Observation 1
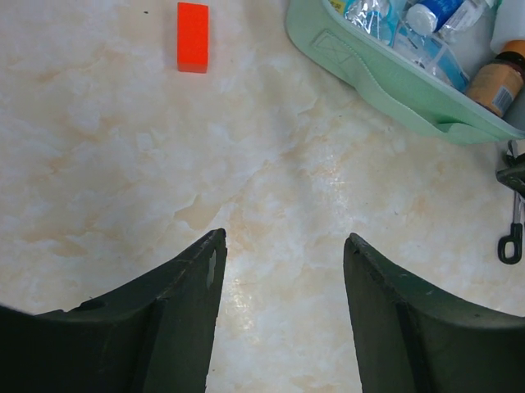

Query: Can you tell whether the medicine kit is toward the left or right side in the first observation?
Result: Right
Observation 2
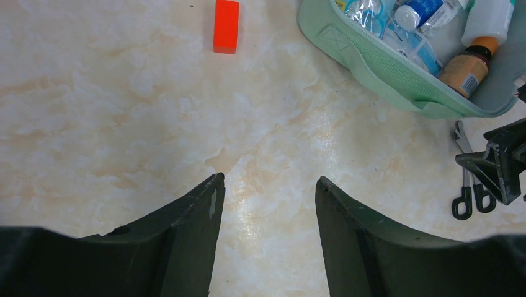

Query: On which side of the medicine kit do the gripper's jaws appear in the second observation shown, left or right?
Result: Left
